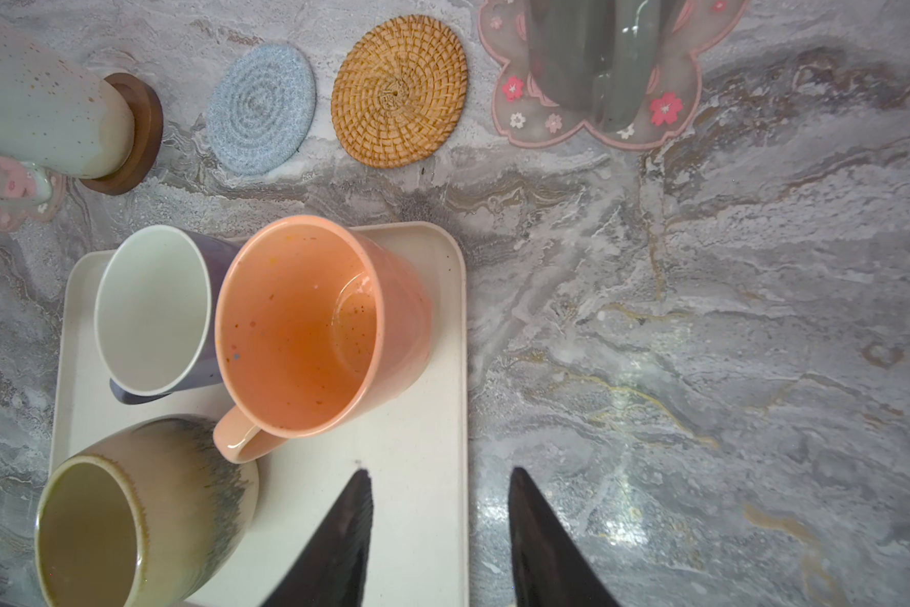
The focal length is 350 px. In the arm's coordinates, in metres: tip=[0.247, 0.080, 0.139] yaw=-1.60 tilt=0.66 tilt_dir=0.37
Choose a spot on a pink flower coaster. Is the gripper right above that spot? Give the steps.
Pink flower coaster: at (533, 125)
Spot straight below the gripper: (493, 404)
Gap right in the picture ≈ 0.030 m
Gap up in the picture ≈ 0.167 m
Picture right, in the arm's axes = (cos(yaw), sin(yaw)) = (cos(-1.60), sin(-1.60)) = (-0.029, -1.000)
Picture up, in the arm's axes = (-sin(yaw), cos(yaw)) = (1.000, -0.029)
Move = gap right · picture right + gap up · picture up = 0.030 · (-0.029, -1.000) + 0.167 · (1.000, -0.029) = (0.166, -0.035) m
Goal = tip + move = (0.247, 0.080) + (0.166, -0.035) = (0.413, 0.045) m
Distance to move = √(0.166² + (-0.035)²) = 0.170 m
Lined up (within 0.02 m)? 0.170 ≥ 0.02, so no
